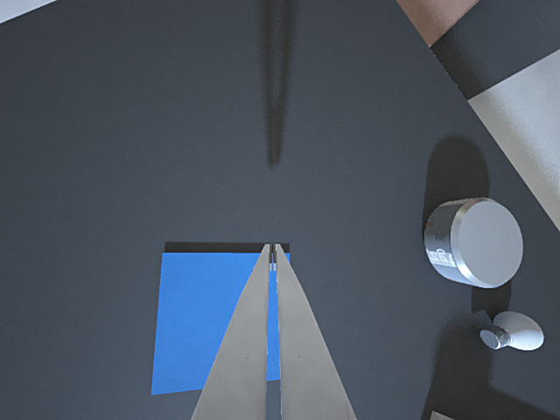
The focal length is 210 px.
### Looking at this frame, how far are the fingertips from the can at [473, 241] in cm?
18.5

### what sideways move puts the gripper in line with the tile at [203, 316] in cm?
5.5 to the left

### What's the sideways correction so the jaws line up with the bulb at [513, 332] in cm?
23.2 to the right

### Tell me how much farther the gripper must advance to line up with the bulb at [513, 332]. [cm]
1.6

